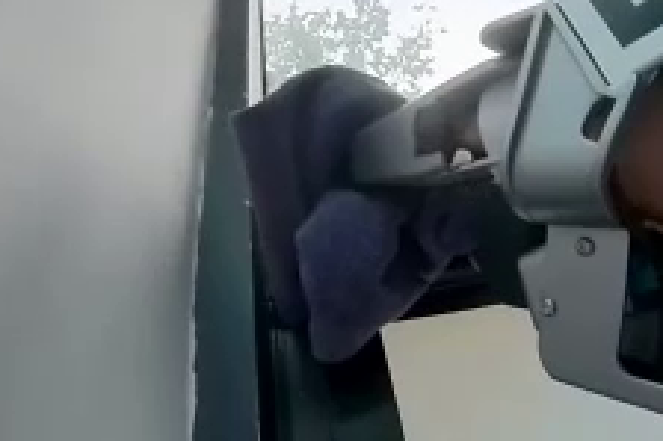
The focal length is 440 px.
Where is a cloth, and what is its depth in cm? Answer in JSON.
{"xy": [344, 256], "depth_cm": 18.2}
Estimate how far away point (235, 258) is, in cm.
25.5
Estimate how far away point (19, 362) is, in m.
0.089
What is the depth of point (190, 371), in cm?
21.2
